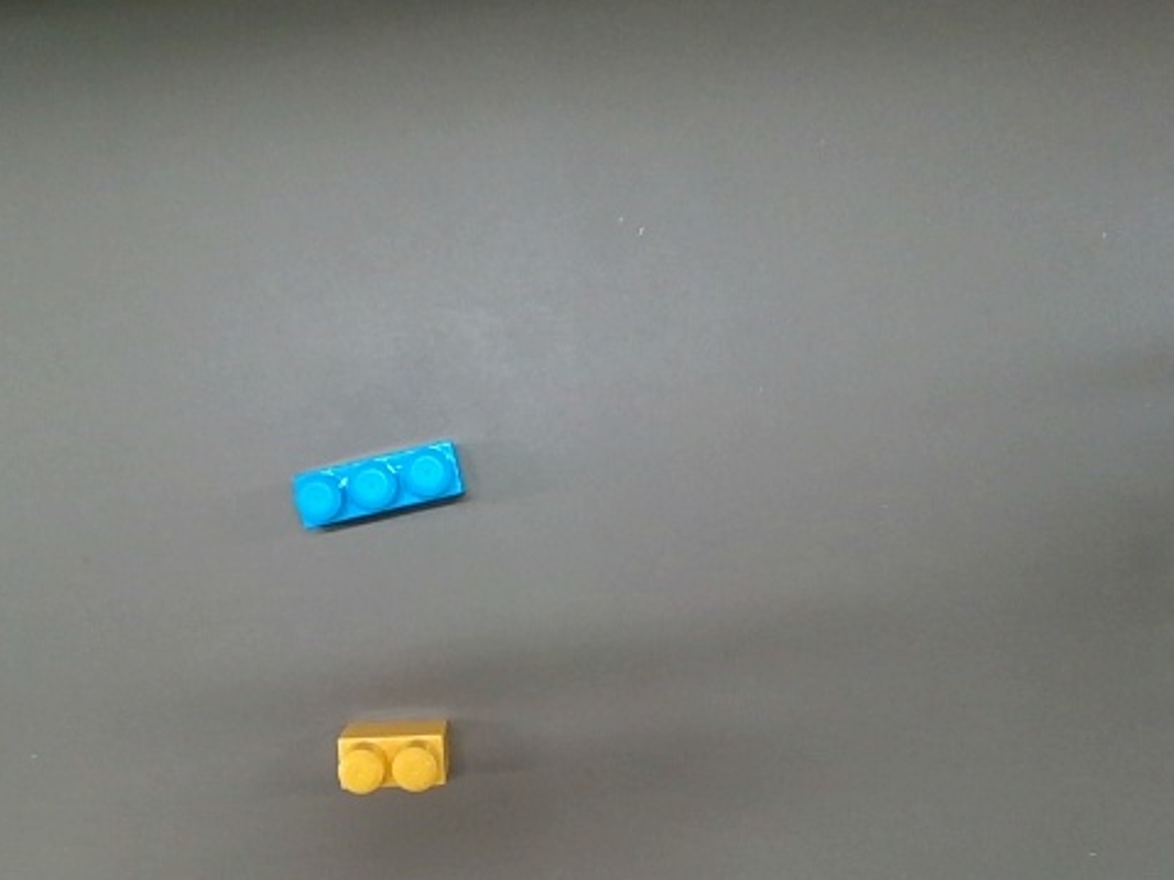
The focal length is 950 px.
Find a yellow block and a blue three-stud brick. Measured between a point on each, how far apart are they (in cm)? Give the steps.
Yellow block: pixel (403, 756), depth: about 55.2 cm
Blue three-stud brick: pixel (390, 481), depth: about 53.7 cm
Gap in the image plane: about 15.8 cm
Depth gap = 55.2 - 53.7 = 1.5 cm
Straight-line distance = sqrt(gap in the image plane^2 + depth gap^2) = sqrt(15.8^2 + 1.5^2) = 15.9 cm
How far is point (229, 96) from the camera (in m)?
0.56
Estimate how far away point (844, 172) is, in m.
0.56
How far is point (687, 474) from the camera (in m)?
0.58
